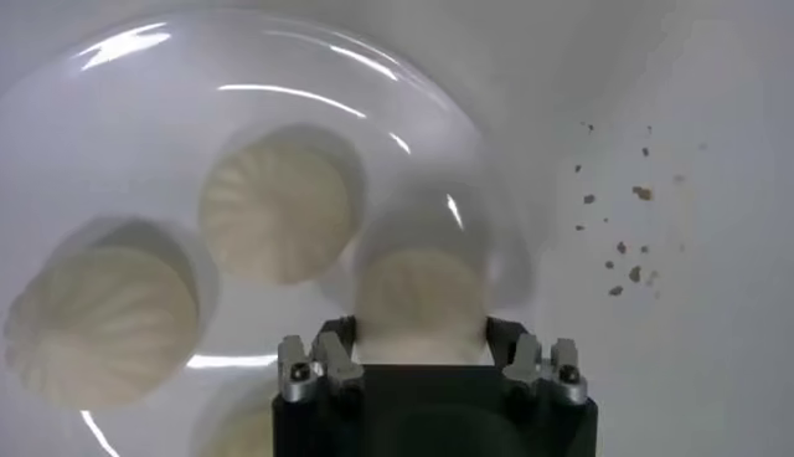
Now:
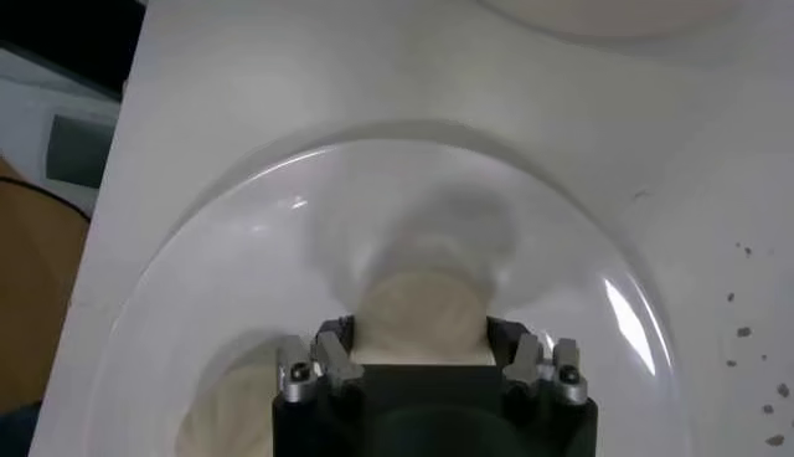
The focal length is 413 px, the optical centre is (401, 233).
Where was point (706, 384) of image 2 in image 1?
[559, 249]
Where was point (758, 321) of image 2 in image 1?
[601, 190]
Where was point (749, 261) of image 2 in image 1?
[593, 137]
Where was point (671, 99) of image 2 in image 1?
out of view
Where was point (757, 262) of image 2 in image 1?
[599, 138]
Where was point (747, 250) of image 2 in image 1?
[591, 127]
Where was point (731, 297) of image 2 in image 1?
[578, 170]
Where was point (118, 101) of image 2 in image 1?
out of view
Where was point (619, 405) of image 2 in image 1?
[480, 269]
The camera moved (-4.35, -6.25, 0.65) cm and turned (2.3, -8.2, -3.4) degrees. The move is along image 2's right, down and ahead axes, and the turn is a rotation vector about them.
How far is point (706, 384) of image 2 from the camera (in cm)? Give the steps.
Same point in image 1: (559, 249)
Lens distortion: small
Corrected for the turn = (559, 249) rotated by (-2.3, 8.2, 3.4) degrees = (630, 279)
Shift in y = 279 − 384 = -105 px
Pixels from centre = 279 − 233 = 46 px
Depth = (focal length × move down − pixels from centre × move ahead) ÷ shift = (413 × (-6.25) − 46 × 0.65) ÷ (-105) = (-2581.25 − 29.9) ÷ (-105) = -2611.15 ÷ (-105) = 24.9 cm
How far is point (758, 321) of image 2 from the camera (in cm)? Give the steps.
Same point in image 1: (601, 190)
Lens distortion: small
Corrected for the turn = (601, 190) rotated by (-2.3, 8.2, 3.4) degrees = (681, 218)
Shift in y = 218 − 321 = -103 px
Pixels from centre = 218 − 233 = -15 px
Depth = (focal length × move down − pixels from centre × move ahead) ÷ shift = (413 × (-6.25) − (-15) × 0.65) ÷ (-103) = (-2581.25 − (-9.75)) ÷ (-103) = -2571.5 ÷ (-103) = 25.0 cm
